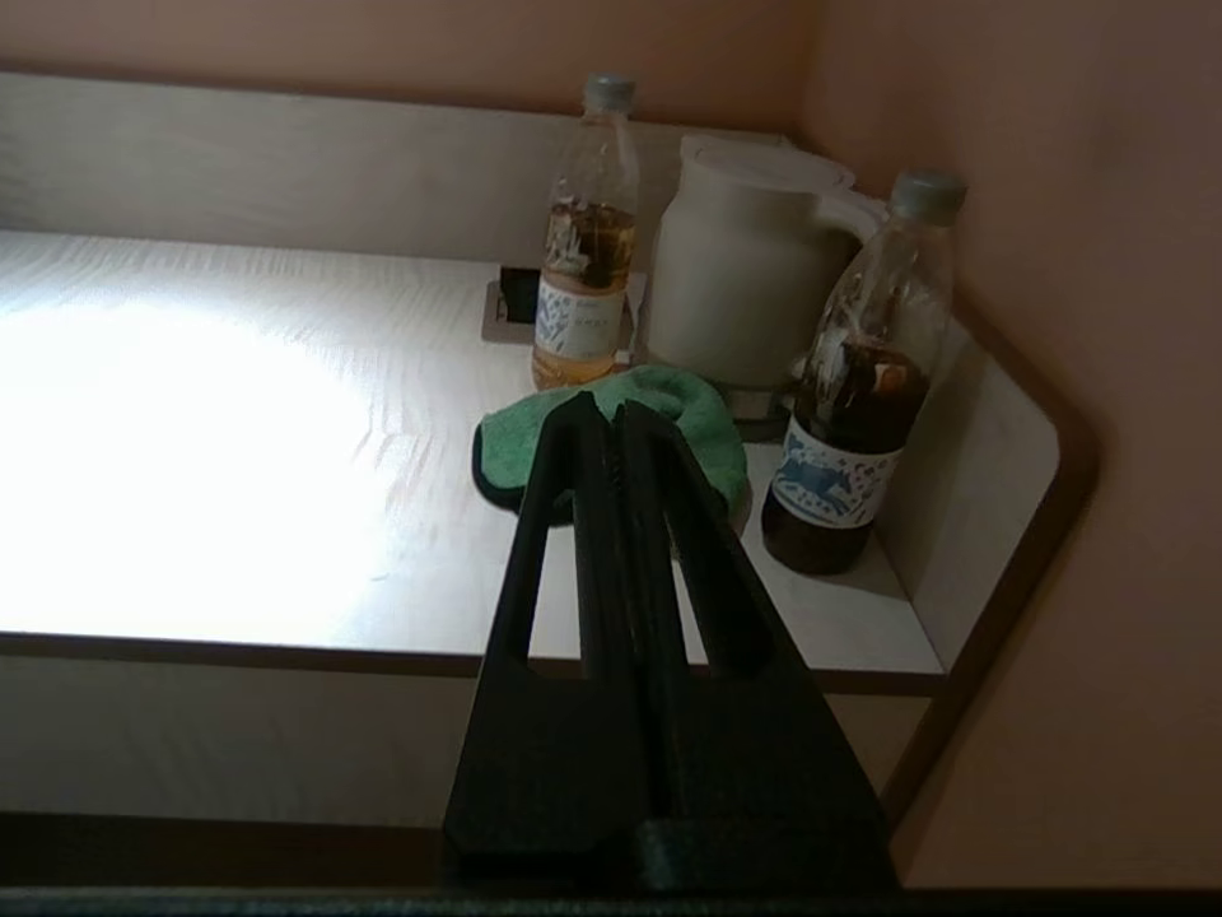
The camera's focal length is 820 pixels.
What would a ruler say the dark bottle @ (872, 358) is, lengthwise in cm? Digits only. 23.2
Does a 4 cm opening suffice to grasp the dark bottle @ (872, 358) across its width? no
Compute the depth of the dark bottle @ (872, 358) in camera coordinates. Measure in cm. Digits only. 41.7
